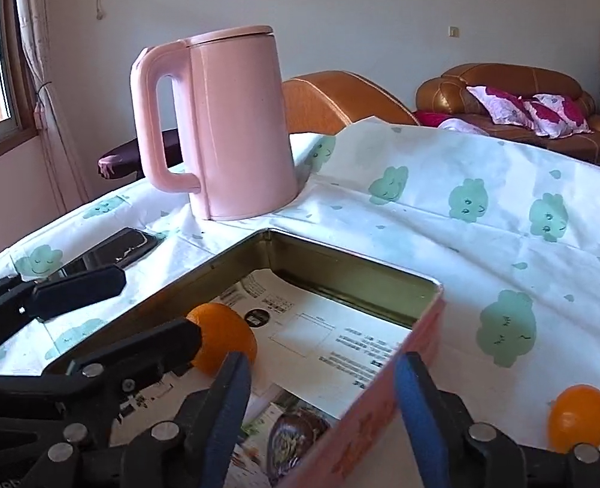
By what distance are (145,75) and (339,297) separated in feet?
0.915

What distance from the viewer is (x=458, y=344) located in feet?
0.698

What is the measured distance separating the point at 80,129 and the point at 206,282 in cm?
231.9

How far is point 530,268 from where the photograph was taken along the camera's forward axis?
0.267m

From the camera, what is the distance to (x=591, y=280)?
0.241 meters

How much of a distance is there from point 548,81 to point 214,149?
3330mm

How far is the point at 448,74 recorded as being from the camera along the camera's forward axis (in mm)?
2431

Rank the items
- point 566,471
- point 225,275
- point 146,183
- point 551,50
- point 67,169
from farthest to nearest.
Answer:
point 551,50 → point 67,169 → point 146,183 → point 225,275 → point 566,471

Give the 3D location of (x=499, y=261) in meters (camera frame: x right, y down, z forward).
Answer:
(0.171, 0.014, 0.284)

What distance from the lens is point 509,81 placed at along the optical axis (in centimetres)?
235.9

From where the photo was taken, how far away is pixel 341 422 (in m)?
0.128

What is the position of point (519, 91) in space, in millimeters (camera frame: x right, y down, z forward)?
(1705, -1239, 2353)

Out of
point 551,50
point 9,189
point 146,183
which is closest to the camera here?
point 146,183

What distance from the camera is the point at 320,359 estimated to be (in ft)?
0.714

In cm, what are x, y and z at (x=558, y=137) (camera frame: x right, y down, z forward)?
(179.3, -78.0, 203.5)

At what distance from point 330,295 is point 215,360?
10.7cm

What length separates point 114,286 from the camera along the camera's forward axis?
0.589ft

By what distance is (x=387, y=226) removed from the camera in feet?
1.094

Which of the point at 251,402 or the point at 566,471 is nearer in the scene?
the point at 566,471

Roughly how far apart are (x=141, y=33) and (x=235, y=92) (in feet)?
6.898

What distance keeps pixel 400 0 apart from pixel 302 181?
2.511 metres

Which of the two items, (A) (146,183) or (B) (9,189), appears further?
(B) (9,189)

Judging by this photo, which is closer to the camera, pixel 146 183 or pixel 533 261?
pixel 533 261
